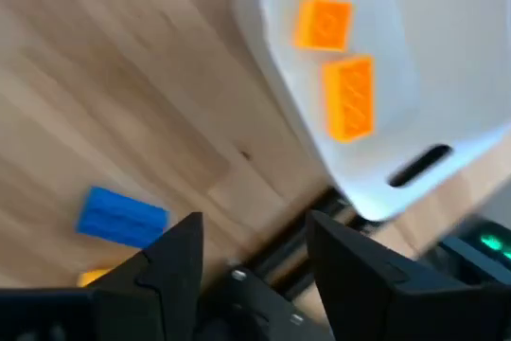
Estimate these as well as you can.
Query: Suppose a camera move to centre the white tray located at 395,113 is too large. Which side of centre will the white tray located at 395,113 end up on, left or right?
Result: left
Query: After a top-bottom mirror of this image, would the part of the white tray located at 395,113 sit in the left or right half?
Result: right
